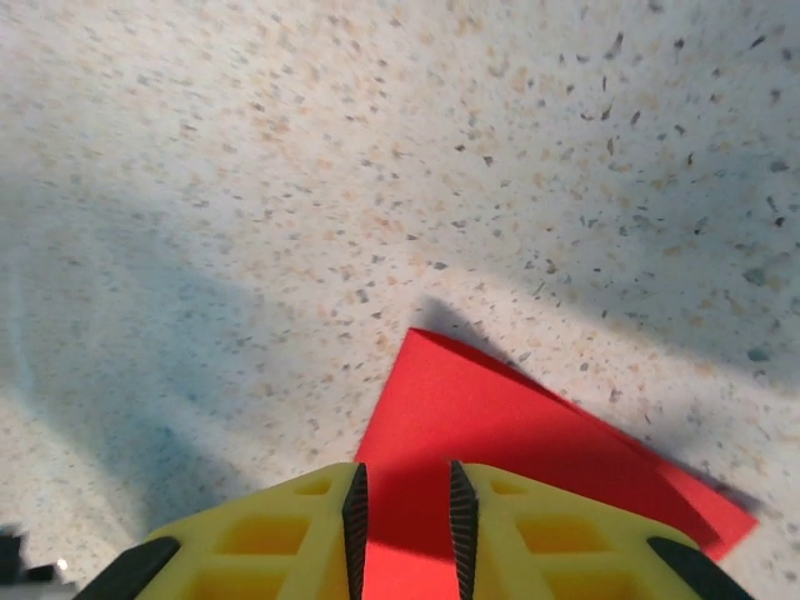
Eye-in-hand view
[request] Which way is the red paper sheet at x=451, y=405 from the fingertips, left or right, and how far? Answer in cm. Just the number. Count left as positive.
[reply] -1.2
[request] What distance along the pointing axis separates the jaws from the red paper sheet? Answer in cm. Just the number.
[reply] 4.1
